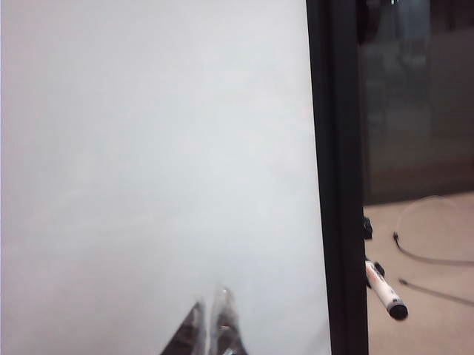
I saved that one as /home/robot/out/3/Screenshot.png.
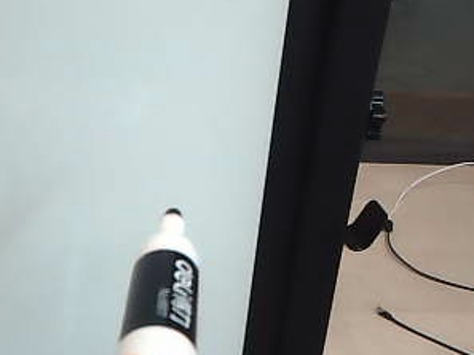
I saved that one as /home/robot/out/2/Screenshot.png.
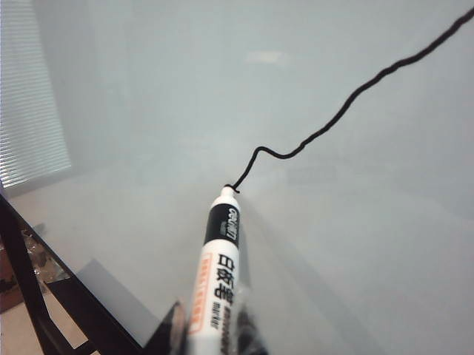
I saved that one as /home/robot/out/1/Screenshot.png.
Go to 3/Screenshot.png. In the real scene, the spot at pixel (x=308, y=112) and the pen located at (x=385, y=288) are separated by 17 centimeters, point to point.
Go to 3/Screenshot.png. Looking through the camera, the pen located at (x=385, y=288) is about 30 centimeters away.
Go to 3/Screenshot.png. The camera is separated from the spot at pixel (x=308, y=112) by 30 centimeters.
